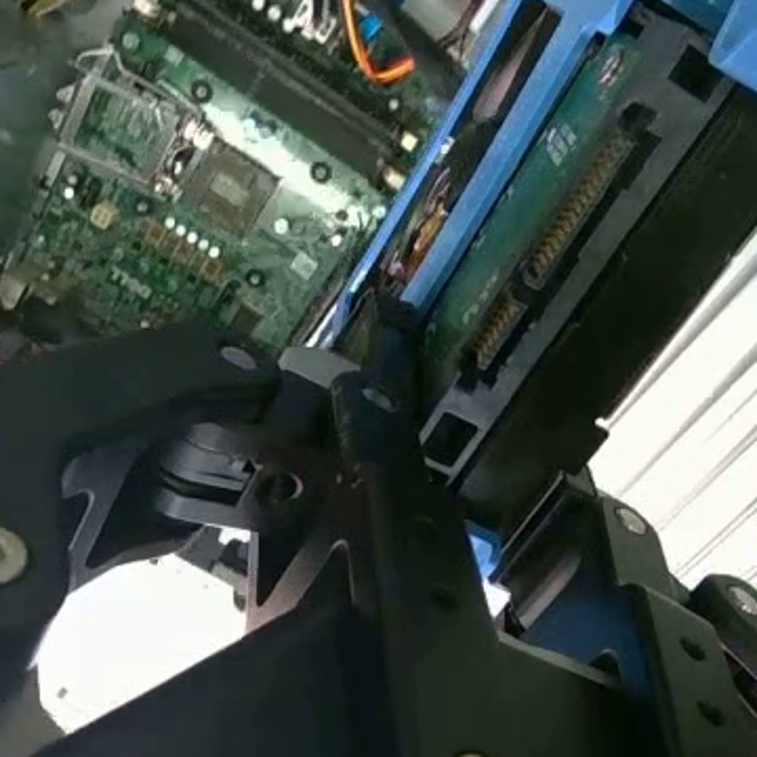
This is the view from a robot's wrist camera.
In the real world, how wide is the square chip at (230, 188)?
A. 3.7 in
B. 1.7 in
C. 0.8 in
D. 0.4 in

B

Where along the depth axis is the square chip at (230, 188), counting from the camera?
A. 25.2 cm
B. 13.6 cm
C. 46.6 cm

C

